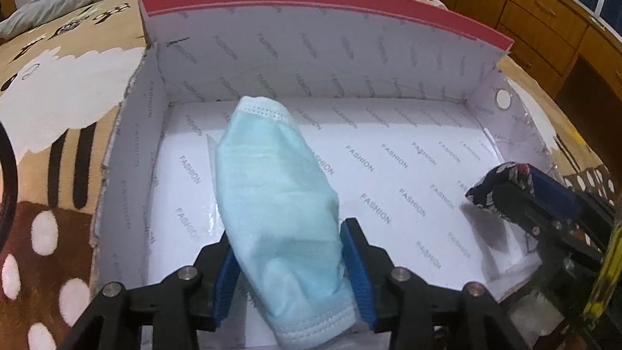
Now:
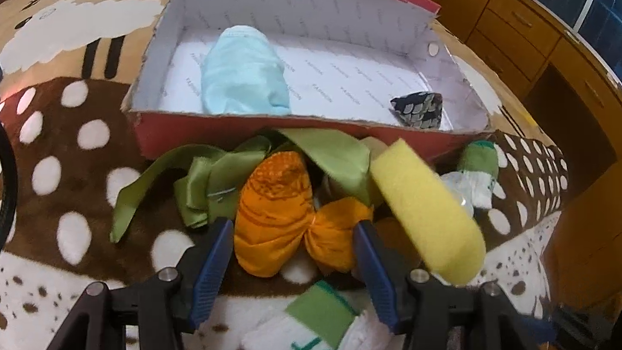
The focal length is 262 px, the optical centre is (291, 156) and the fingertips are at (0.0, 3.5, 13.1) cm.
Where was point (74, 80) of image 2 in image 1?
[40, 209]
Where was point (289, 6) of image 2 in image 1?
[314, 59]
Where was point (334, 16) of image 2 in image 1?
[380, 67]
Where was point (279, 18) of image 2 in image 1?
[302, 77]
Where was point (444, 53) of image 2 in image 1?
[517, 106]
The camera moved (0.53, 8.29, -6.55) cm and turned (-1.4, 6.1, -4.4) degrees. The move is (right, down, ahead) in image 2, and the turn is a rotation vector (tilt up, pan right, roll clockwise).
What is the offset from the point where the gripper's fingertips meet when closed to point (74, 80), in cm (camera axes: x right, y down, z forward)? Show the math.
Match in image 1: (40, 209)
Lens distortion: too large to triangulate
Estimated depth ≈ 15.7 cm
Right of the camera ≈ -18.4 cm
Down from the camera ≈ -6.4 cm
Offset = (right, down, depth) − fingertips = (-18.4, -6.4, 15.7) − (0.0, 3.5, 13.1) = (-18.4, -9.9, 2.6) cm
Between the fingers? no
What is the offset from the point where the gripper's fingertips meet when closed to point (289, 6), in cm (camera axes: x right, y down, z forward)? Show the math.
Match in image 1: (314, 59)
Lens distortion: too large to triangulate
Estimated depth ≈ 23.1 cm
Right of the camera ≈ -0.2 cm
Down from the camera ≈ -15.0 cm
Offset = (right, down, depth) − fingertips = (-0.2, -15.0, 23.1) − (0.0, 3.5, 13.1) = (-0.2, -18.5, 10.0) cm
Between the fingers? no
